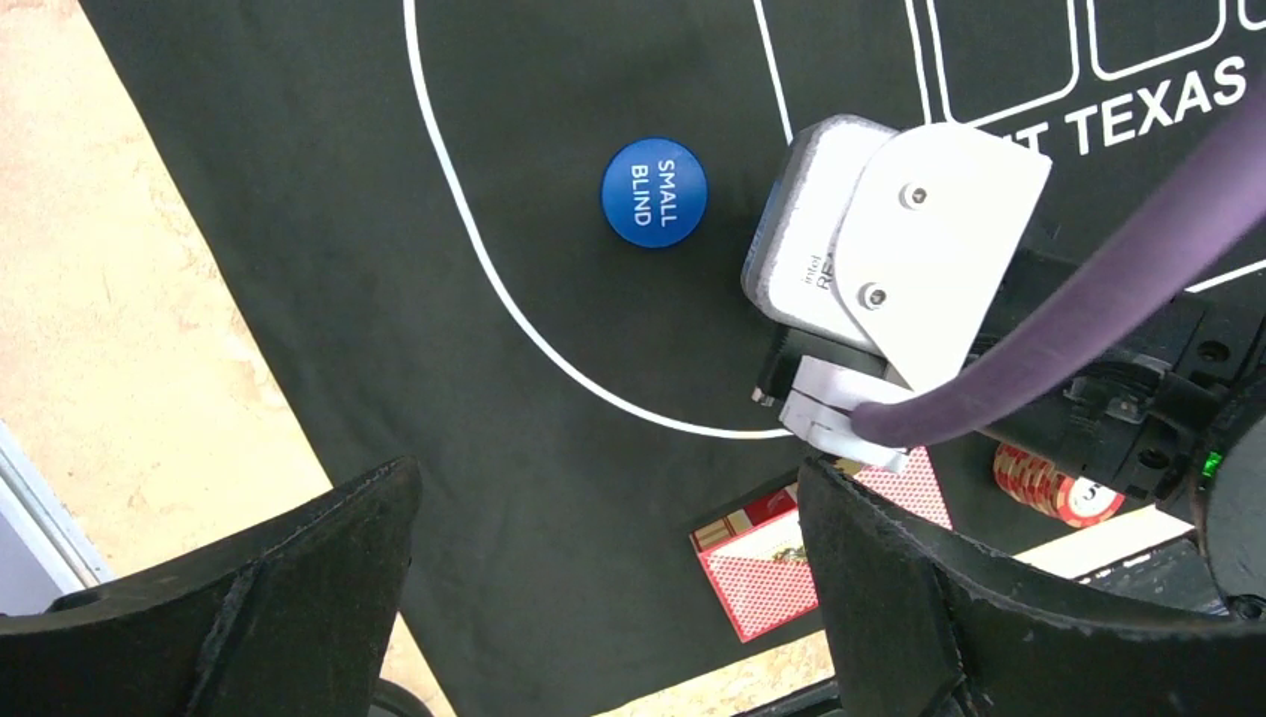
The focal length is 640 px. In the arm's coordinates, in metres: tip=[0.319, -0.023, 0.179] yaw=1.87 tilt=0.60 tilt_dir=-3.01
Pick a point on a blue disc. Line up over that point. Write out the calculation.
Blue disc: at (653, 179)
Where the gripper would land: (580, 328)
Error right in the image: about 0.033 m
Error up in the image: about 0.069 m
Image right, in the arm's axes = (cos(yaw), sin(yaw)) = (cos(1.87), sin(1.87)) = (-0.295, 0.956)
Image up, in the arm's axes = (-sin(yaw), cos(yaw)) = (-0.956, -0.295)
Move = error right * image right + error up * image up = 0.033 * (-0.295, 0.956) + 0.069 * (-0.956, -0.295) = (-0.076, 0.011) m
New position = tip + move = (0.319, -0.023) + (-0.076, 0.011) = (0.243, -0.012) m
Length of the move = sqrt((-0.076)^2 + 0.011^2) = 0.077 m
Lined up to begin with (within 0.02 m)? 0.077 >= 0.02, so no
